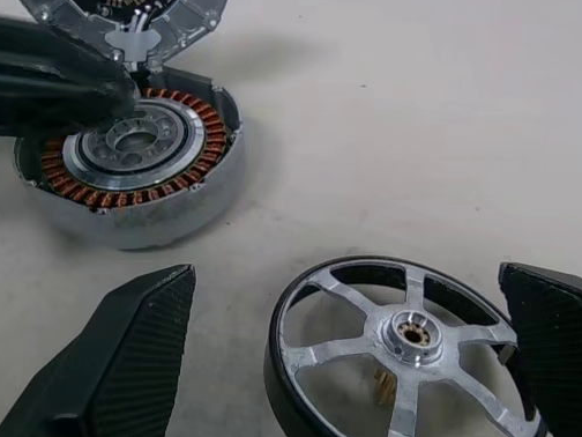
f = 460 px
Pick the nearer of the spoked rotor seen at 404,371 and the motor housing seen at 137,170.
The closer one is the spoked rotor.
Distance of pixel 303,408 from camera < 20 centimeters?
yes
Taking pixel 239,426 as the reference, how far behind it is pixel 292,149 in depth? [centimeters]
About 8.3 centimeters.
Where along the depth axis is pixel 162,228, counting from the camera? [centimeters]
I'd estimate 17.1 centimeters.
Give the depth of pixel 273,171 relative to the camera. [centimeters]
About 20.9 centimeters.
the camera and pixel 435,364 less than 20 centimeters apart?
yes
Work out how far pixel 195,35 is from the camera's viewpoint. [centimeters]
21.1 centimeters.
